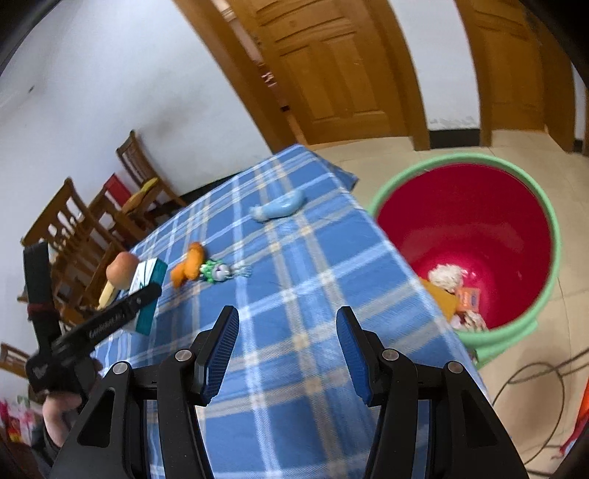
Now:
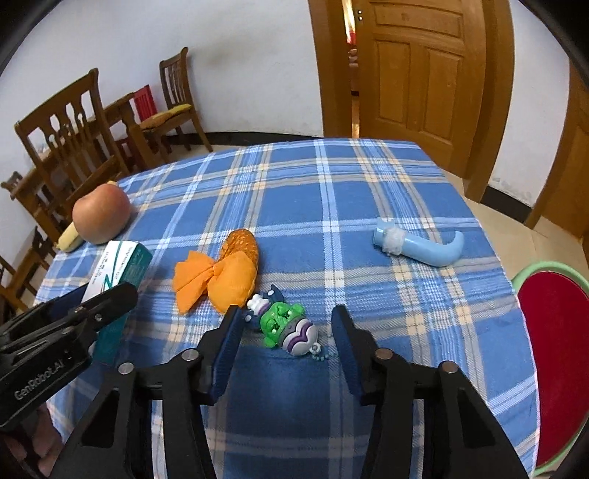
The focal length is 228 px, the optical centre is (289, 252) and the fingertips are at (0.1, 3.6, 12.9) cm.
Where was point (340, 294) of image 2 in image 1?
[240, 250]
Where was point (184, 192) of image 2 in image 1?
[168, 241]
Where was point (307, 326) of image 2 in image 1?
[220, 264]
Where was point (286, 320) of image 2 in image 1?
[213, 265]
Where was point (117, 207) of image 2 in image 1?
[133, 262]
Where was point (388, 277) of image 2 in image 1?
[262, 232]
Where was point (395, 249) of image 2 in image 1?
[261, 217]
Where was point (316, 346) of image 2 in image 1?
[226, 272]
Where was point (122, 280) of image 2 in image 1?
[151, 281]
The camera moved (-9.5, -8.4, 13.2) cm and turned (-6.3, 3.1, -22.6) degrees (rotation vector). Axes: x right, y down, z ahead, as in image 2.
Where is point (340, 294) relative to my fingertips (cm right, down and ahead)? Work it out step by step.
In image 1: (240, 250)
Lens distortion: small
Corrected for the turn = (240, 250) rotated by (6.3, -3.1, 22.6) degrees = (236, 204)
Shift in x = 236 - 340 = -104 px
Pixels from centre = 236 - 289 = -53 px
Depth = (focal length × move right - pixels from centre × move ahead) / shift = (228 × (-9.5) - (-53) × 13.2) / (-104) = (-2166 - (-699.6)) / (-104) = -1466.4 / (-104) = 14.1 cm
Right of the camera = (x - centre x) × depth / focal length = (340 - 289) × 14.1 / 228 = 3.2 cm
Down from the camera = (y - centre y) × depth / focal length = (294 - 252) × 14.1 / 228 = 2.6 cm
Offset = (right, down, depth) - fingertips = (3.2, 2.6, 14.1) - (0.1, 3.6, 12.9) = (3.1, -1.0, 1.2) cm
Would the fingertips close on that exact spot? maybe
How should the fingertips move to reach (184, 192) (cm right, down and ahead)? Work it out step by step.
In image 1: (168, 241)
Lens distortion: too large to triangulate
Depth by eye ≈ 24.0 cm
Right of the camera ≈ -12.3 cm
Down from the camera ≈ -6.9 cm
Offset = (right, down, depth) - fingertips = (-12.3, -6.9, 24.0) - (0.1, 3.6, 12.9) = (-12.4, -10.5, 11.1) cm
Would the fingertips close on that exact spot? no
